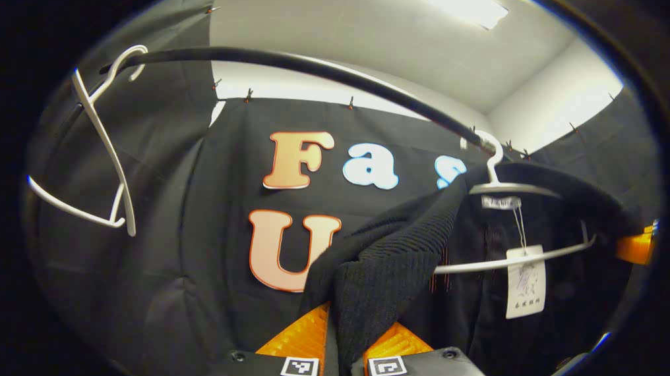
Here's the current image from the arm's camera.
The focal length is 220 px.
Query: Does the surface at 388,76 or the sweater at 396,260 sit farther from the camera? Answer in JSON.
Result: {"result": "surface at 388,76"}
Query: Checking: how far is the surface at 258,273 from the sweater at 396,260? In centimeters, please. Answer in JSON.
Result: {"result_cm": 71.2}
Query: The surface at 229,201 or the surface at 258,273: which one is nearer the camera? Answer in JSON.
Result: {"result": "surface at 258,273"}
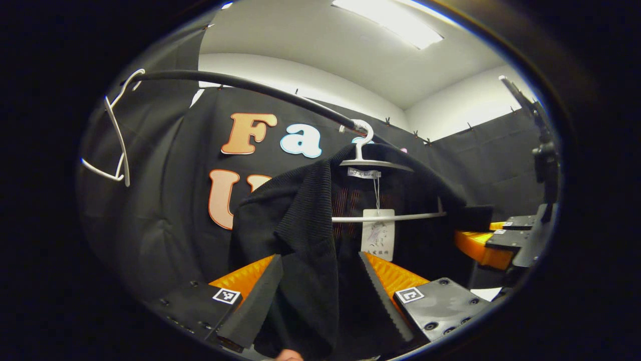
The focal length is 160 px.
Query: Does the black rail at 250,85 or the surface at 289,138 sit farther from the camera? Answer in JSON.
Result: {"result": "surface at 289,138"}
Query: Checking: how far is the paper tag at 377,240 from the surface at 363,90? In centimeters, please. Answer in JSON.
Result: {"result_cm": 194.4}
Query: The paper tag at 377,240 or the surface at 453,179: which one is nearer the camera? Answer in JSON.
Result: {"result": "paper tag at 377,240"}
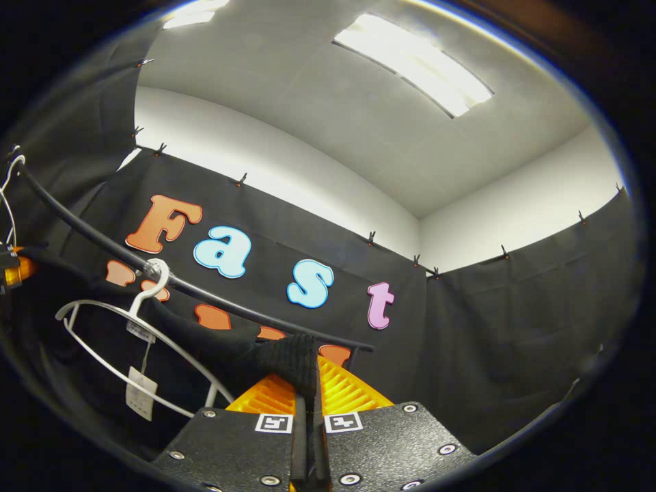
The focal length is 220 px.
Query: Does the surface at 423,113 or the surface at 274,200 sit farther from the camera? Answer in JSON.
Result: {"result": "surface at 423,113"}
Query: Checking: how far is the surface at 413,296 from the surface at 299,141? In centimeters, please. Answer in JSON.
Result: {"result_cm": 197.5}
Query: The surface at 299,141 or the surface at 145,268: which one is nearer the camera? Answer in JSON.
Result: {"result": "surface at 145,268"}
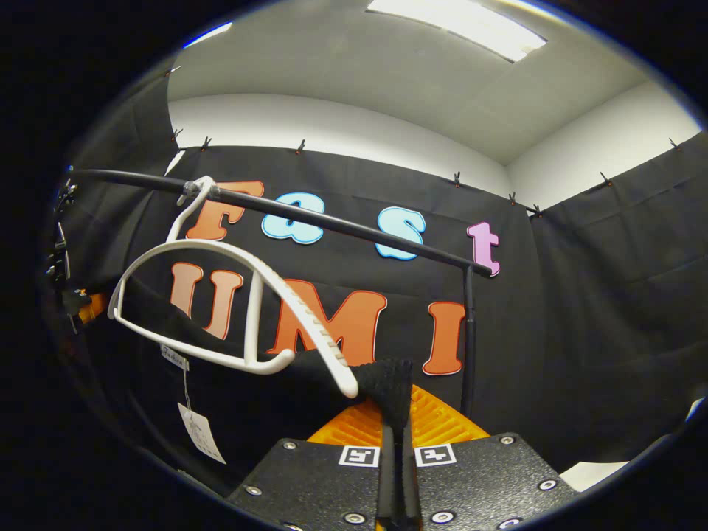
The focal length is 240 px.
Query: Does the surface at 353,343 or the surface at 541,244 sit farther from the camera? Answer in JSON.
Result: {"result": "surface at 541,244"}
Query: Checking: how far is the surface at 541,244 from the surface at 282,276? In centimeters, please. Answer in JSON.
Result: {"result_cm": 126.3}
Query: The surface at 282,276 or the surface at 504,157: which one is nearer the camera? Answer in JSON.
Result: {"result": "surface at 282,276"}
